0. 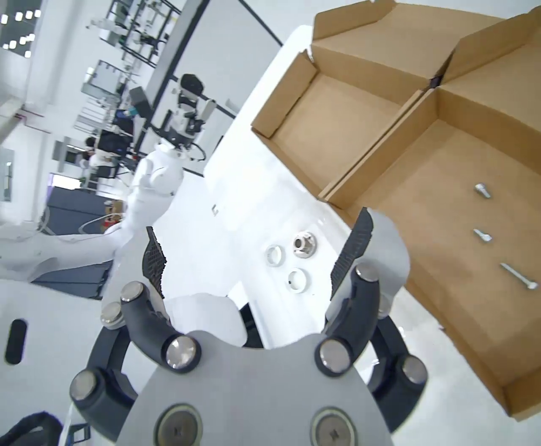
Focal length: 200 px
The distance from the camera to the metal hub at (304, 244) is 39.7 cm.
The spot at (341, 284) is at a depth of 8.3 cm.
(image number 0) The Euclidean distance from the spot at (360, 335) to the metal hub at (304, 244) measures 33.8 cm.
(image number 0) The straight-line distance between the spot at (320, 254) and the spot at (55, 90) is 662.2 cm.
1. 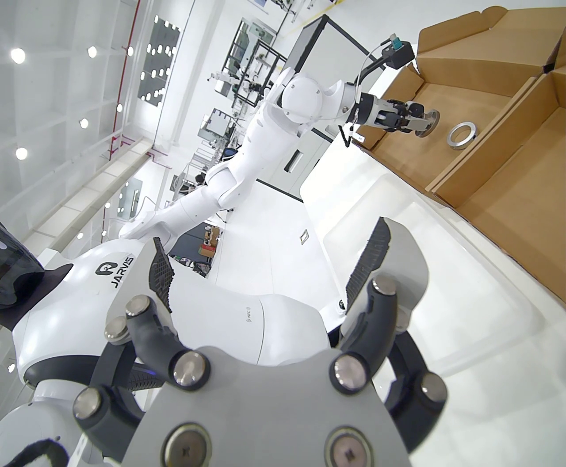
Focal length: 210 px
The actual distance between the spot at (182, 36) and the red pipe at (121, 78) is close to 182.7 cm.
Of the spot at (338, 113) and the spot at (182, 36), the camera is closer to the spot at (338, 113).
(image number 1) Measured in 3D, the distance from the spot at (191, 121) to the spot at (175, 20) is 222.9 cm.
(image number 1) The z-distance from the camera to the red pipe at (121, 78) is 506.6 cm.
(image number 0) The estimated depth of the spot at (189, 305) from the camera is 50.6 cm.
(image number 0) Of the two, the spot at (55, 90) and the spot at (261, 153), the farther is the spot at (55, 90).
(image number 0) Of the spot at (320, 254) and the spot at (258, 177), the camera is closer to the spot at (320, 254).
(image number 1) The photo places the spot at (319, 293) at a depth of 181.1 cm.
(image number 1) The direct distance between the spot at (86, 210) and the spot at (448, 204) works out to 617.0 cm.
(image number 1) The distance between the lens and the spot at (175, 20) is 455.0 cm.
